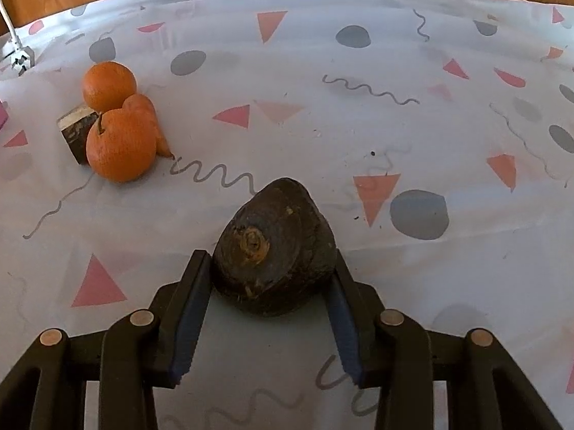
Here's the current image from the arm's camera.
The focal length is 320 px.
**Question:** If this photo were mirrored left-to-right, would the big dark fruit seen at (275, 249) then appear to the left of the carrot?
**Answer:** Yes

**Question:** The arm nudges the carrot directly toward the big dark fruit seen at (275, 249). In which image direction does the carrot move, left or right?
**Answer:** Right

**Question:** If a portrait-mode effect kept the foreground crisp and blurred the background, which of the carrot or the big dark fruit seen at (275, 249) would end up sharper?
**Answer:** The big dark fruit

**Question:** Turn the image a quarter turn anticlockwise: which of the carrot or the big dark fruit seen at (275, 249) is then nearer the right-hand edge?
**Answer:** The big dark fruit

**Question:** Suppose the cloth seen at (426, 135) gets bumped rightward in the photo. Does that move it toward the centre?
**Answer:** No

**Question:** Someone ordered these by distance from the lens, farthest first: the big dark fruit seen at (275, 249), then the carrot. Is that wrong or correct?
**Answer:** Wrong

